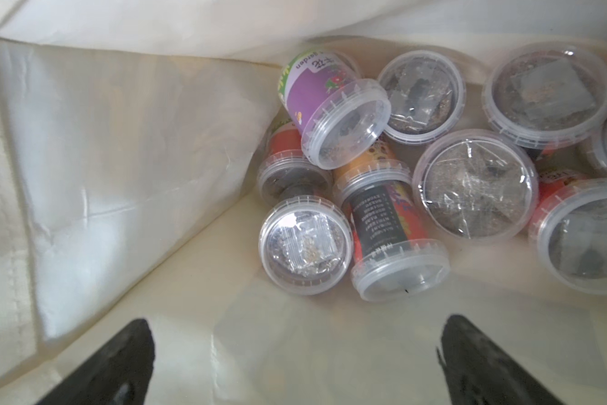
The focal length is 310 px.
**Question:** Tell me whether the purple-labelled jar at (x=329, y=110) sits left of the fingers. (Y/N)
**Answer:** N.

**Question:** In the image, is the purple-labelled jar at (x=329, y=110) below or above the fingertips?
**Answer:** Above.

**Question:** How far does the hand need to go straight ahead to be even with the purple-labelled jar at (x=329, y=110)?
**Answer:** 12.5 cm.

